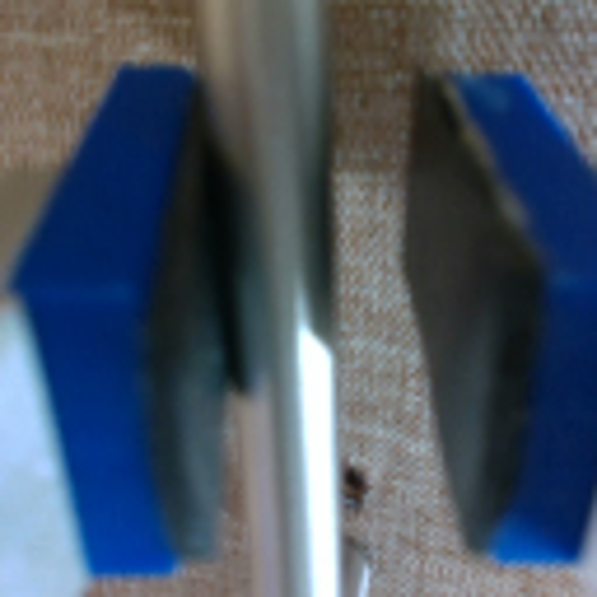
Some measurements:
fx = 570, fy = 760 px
the surface at (361, 142) camera distance:
8.5 centimeters.
the surface at (347, 305) z distance from camera:
9.4 centimeters.
lens-to-surface at (347, 198) distance:
8.8 centimeters.
lens-to-surface at (520, 34) distance:
7.7 centimeters.
